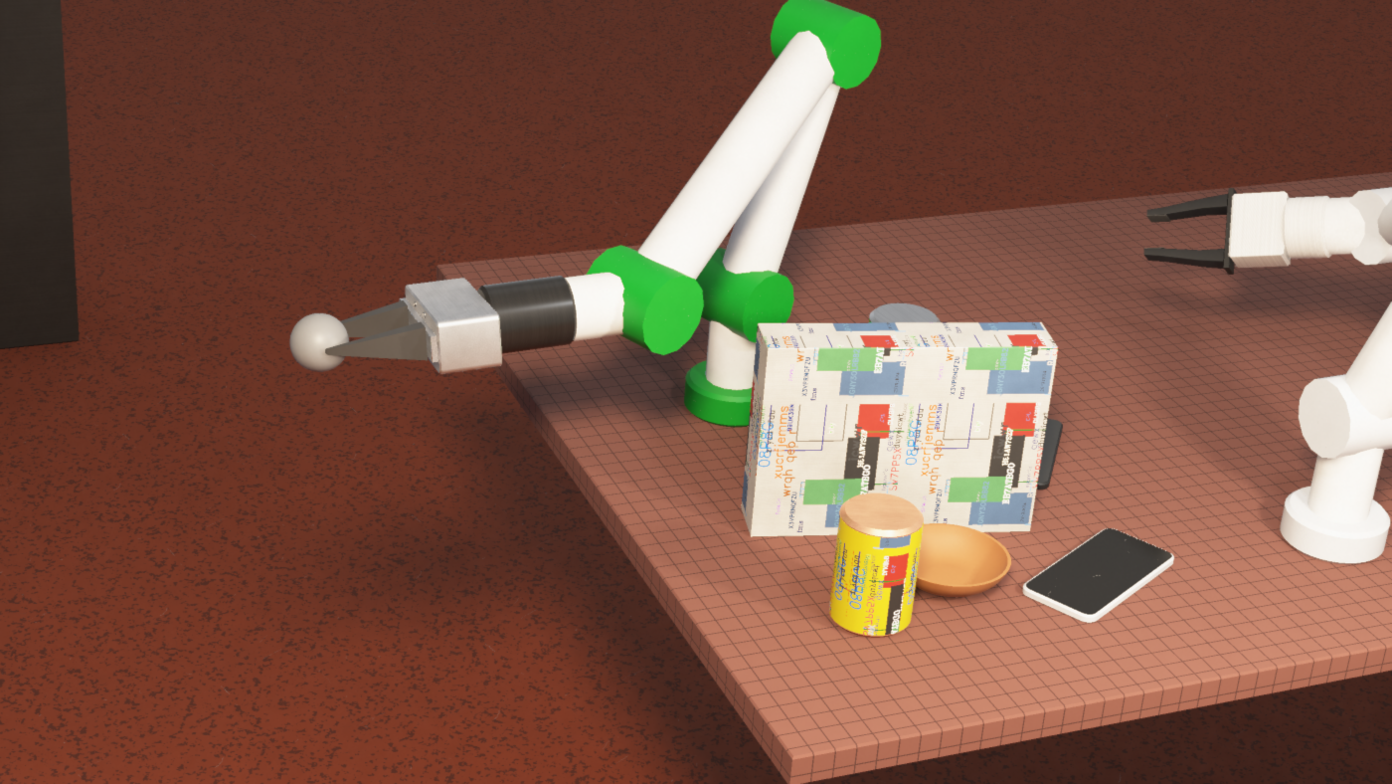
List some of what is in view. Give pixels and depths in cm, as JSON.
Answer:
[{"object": "can", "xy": [875, 564], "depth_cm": 204.6}, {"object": "bowl", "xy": [959, 560], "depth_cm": 220.4}]

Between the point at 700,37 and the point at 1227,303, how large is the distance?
3328mm

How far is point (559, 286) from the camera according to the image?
2067mm

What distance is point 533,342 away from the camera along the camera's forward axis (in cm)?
206.3

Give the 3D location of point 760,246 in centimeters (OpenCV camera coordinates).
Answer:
(6.5, -14.7, 236.8)

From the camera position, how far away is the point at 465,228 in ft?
15.652

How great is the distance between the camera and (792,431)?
7.155ft

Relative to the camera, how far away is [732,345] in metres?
2.402

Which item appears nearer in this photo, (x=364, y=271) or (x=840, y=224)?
(x=364, y=271)

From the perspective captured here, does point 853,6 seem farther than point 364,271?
Yes

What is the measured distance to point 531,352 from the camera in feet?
8.358

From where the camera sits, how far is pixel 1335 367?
2656mm

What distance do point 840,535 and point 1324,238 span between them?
684 mm

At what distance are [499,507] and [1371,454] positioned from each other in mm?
1821

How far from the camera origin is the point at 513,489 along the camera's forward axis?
3829mm

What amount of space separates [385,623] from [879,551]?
5.080ft

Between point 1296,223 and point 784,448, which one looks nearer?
point 784,448

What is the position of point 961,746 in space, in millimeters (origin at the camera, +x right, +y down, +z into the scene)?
(224, 299, 1982)
